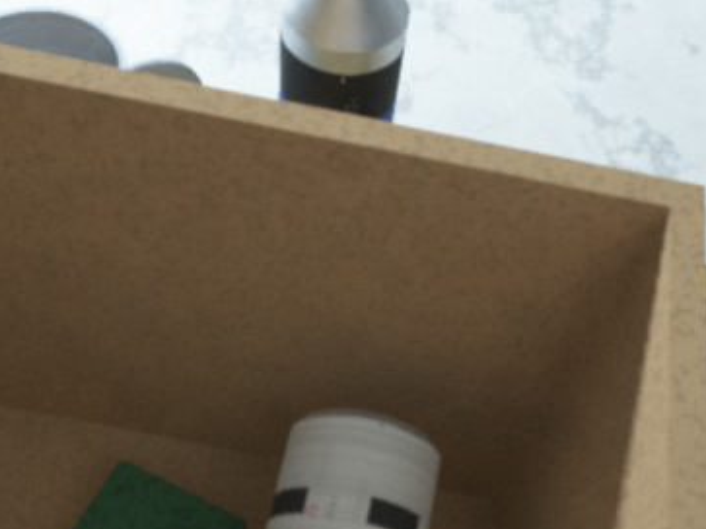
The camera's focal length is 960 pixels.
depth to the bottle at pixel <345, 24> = 18 in
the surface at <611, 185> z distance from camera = 10 in
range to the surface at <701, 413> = 9 in
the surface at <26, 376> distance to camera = 16 in
